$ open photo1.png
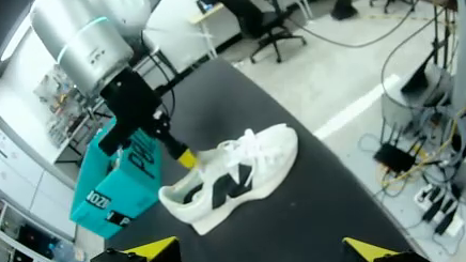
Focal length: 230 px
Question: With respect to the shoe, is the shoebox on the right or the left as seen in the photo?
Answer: left

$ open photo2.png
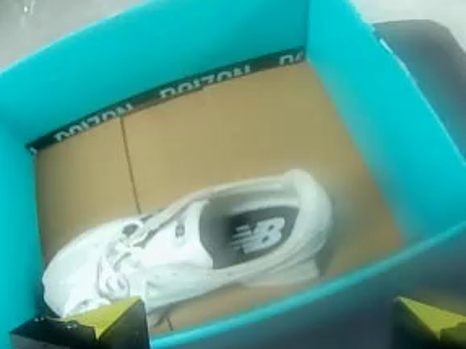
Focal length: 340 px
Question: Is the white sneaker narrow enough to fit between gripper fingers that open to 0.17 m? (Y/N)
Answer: Y

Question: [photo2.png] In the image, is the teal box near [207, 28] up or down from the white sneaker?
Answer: up

